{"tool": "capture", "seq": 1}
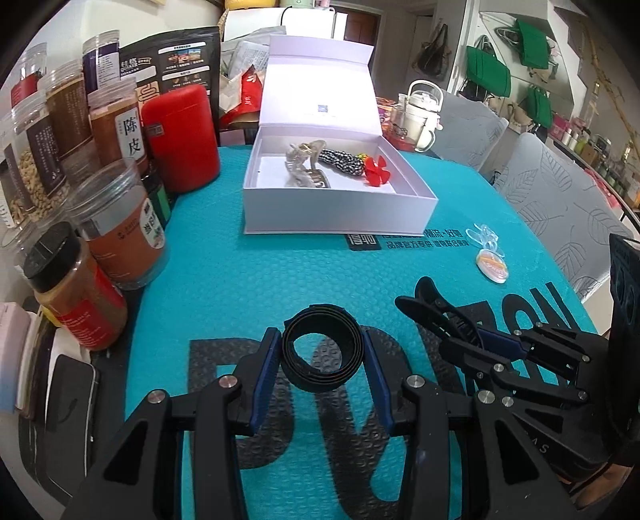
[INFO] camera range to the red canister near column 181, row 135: 25.0 cm.
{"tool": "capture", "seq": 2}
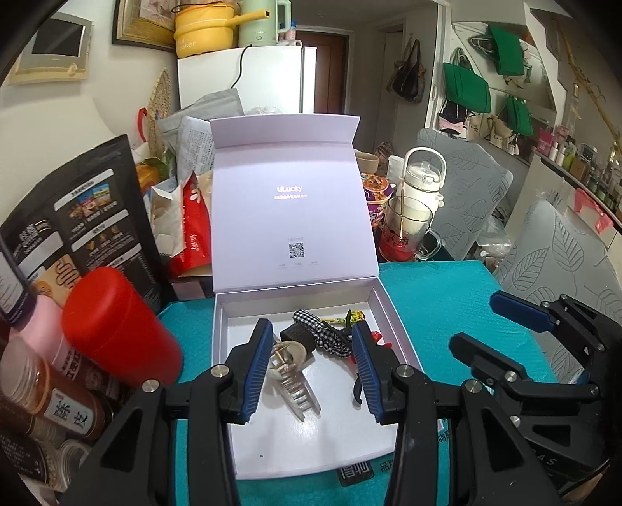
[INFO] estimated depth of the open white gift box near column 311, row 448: 20.4 cm.
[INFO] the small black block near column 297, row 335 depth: 26.6 cm.
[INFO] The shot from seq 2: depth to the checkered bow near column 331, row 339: 27.7 cm.
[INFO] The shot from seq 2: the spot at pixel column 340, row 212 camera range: 32.8 cm.
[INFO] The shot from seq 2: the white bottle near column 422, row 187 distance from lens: 42.2 cm.
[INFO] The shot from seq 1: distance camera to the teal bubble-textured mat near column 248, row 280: 22.3 cm.
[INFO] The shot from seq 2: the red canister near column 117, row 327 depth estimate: 16.2 cm.
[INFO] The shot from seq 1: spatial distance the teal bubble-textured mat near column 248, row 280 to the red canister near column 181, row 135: 22.0 cm.
